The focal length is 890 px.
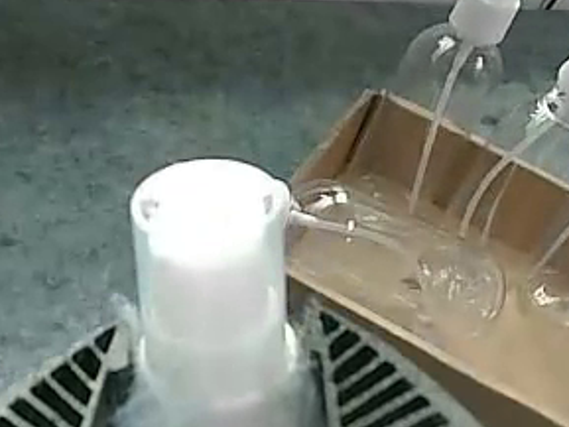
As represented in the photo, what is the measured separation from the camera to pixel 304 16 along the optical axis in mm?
512

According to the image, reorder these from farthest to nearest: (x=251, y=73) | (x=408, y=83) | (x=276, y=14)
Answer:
(x=276, y=14) > (x=251, y=73) > (x=408, y=83)

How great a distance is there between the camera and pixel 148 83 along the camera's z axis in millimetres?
419

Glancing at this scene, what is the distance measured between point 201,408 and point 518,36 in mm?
501

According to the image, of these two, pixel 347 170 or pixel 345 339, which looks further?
pixel 347 170

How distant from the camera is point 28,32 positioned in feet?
1.374

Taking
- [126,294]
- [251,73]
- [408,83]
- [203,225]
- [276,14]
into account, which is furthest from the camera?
[276,14]

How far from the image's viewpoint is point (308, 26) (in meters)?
0.504

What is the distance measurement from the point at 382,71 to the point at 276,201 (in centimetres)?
39.0

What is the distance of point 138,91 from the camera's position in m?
0.411

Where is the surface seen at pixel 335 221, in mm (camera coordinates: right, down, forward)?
(22, 3, 386)

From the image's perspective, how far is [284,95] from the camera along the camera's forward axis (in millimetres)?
447

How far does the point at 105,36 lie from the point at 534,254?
0.749 ft

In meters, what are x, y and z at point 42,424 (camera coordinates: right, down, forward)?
(-0.030, 0.026, 0.109)

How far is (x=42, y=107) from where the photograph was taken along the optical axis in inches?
15.01

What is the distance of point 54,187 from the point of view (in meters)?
0.347

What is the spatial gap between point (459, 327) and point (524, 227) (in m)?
0.075

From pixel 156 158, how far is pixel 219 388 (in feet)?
0.891

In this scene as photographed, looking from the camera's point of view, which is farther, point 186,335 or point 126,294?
point 126,294

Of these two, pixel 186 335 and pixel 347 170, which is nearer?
pixel 186 335

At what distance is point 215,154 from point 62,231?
0.089 m

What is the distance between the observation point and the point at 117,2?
1.514 ft

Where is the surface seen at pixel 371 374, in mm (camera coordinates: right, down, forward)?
(11, 21, 116)
